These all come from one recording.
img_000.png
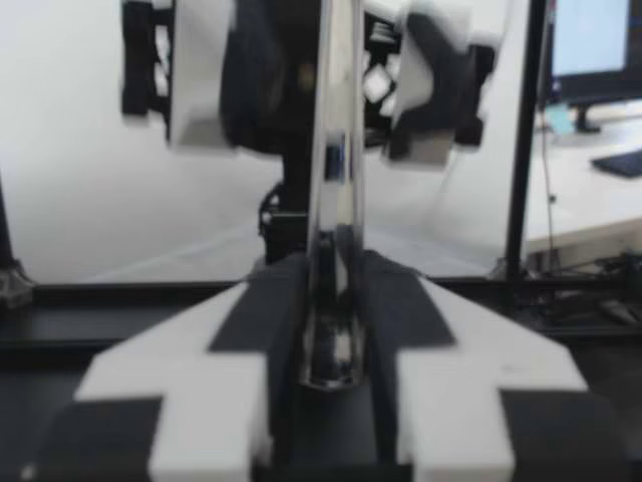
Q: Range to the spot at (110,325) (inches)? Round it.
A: about 33 in
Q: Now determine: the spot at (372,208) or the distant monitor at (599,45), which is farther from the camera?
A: the distant monitor at (599,45)
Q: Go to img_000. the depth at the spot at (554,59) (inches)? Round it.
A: about 65 in
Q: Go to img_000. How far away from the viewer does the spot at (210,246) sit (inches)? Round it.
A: about 42 in
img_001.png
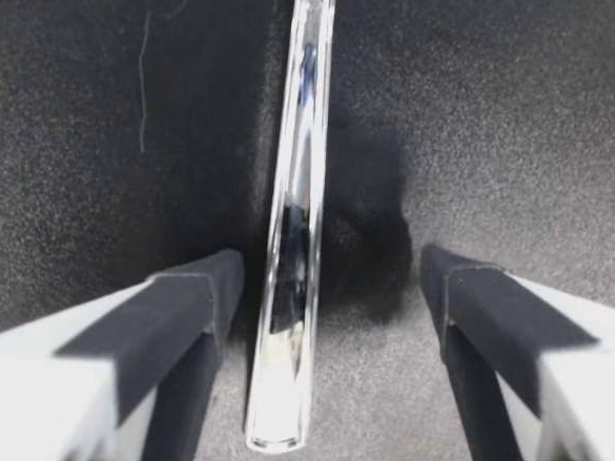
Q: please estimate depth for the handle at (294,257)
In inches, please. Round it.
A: about 6 in
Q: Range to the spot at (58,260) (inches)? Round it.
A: about 6 in
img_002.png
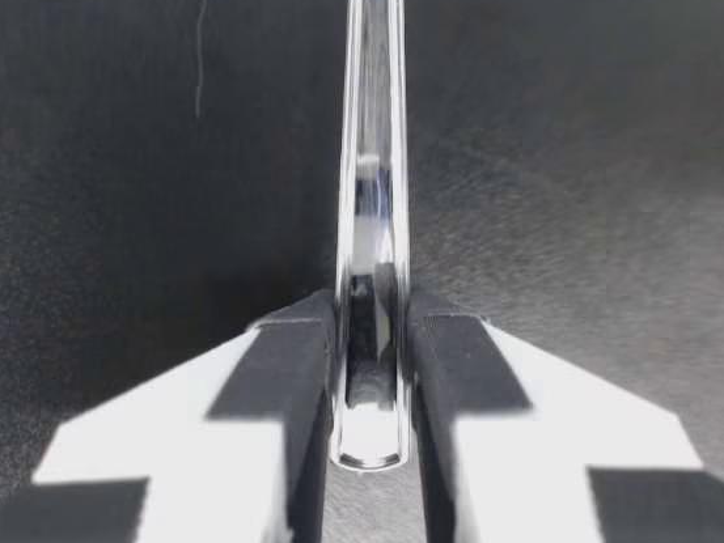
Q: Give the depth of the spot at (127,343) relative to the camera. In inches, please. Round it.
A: about 7 in
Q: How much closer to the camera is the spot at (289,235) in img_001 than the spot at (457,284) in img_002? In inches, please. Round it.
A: 2 in
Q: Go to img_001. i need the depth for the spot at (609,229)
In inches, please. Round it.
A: about 7 in
